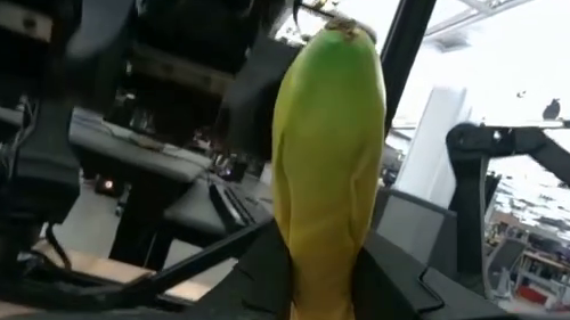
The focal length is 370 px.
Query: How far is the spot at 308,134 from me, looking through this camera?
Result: approx. 7.7 cm
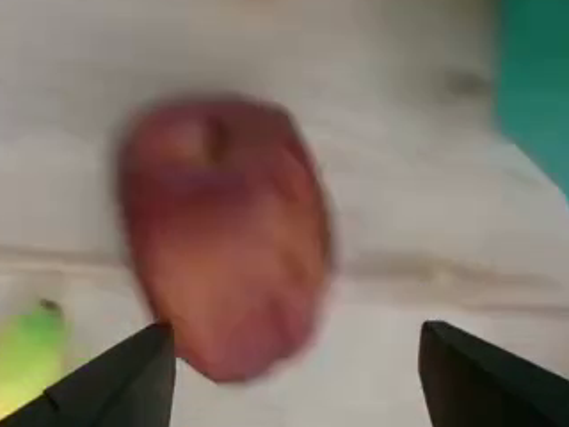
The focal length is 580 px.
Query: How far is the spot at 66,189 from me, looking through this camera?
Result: approx. 17.6 cm
